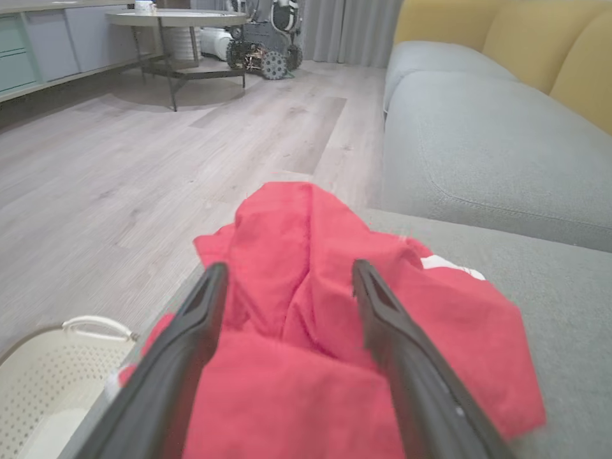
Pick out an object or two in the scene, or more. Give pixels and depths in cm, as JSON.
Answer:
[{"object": "wood floor", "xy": [71, 191], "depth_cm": 103.8}, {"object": "cream perforated basket", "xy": [39, 377], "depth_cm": 46.7}]

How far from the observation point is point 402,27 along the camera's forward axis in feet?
7.80

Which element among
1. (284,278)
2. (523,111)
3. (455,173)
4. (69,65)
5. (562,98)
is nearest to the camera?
(284,278)

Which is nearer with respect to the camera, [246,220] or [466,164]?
[246,220]

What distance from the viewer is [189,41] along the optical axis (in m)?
2.71

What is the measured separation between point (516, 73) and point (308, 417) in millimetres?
2014

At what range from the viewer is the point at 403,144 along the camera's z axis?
835mm

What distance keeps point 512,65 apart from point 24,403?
2.27 m

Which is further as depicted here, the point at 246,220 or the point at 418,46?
the point at 418,46

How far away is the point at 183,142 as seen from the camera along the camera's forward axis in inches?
56.44

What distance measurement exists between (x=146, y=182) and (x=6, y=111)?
1.29 meters

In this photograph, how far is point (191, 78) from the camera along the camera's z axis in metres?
2.04

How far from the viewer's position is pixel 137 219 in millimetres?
949

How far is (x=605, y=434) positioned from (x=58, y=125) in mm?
2058

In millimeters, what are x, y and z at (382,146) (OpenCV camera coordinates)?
(374, -410, 1581)

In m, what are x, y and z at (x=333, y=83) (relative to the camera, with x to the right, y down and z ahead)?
(0.220, -1.177, 2.569)

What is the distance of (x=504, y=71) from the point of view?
161.0 centimetres

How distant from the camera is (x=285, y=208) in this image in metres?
0.22
